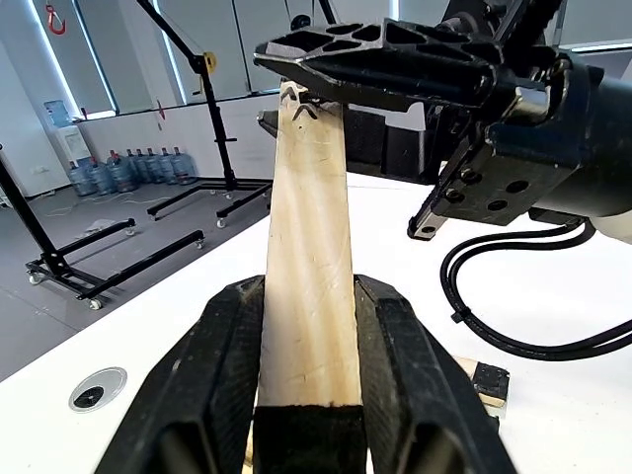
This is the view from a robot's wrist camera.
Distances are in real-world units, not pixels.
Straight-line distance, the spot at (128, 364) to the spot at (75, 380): 0.059 m.
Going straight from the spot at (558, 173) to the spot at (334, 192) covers 0.072 m.
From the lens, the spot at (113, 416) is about 0.303 m away.
